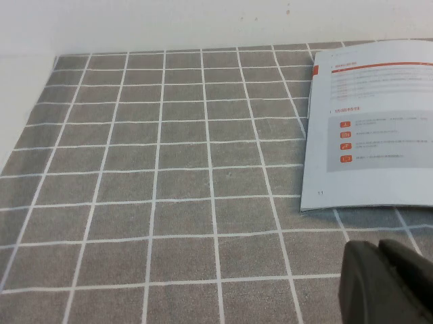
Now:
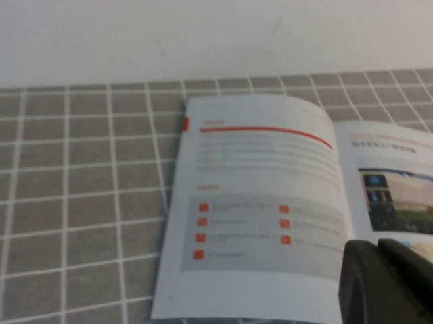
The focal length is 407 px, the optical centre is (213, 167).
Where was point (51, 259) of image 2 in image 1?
[198, 161]
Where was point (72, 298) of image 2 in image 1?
[220, 189]
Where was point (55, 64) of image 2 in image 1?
[193, 23]
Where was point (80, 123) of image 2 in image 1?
[215, 72]
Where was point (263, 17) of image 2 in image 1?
out of view
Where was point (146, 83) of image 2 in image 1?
[272, 45]
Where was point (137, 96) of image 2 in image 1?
[264, 54]
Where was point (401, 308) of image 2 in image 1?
on the gripper
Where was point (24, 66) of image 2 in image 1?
[167, 25]
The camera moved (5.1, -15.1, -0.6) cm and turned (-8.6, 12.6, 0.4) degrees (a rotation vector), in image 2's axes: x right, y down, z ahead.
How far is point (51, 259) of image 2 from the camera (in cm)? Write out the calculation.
Match in image 1: (198, 161)
Lens distortion: small
Without the rotation = (198, 161) rotated by (8.6, -12.6, -0.4) degrees = (105, 98)
Parallax in y = 98 - 259 = -161 px
Pixels from centre = 98 - 167 = -69 px
Depth = (focal length * move down - pixels from centre * move ahead) / parallax = (407 * (-15.1) - (-69) * (-0.6)) / (-161) = (-6145.7 - 41.4) / (-161) = -6187.1 / (-161) = 38.4 cm
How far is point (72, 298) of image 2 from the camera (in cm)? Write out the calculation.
Match in image 1: (220, 189)
Lens distortion: small
Without the rotation = (220, 189) rotated by (8.6, -12.6, -0.4) degrees = (129, 128)
Parallax in y = 128 - 298 = -170 px
Pixels from centre = 128 - 167 = -39 px
Depth = (focal length * move down - pixels from centre * move ahead) / parallax = (407 * (-15.1) - (-39) * (-0.6)) / (-170) = (-6145.7 - 23.4) / (-170) = -6169.1 / (-170) = 36.3 cm
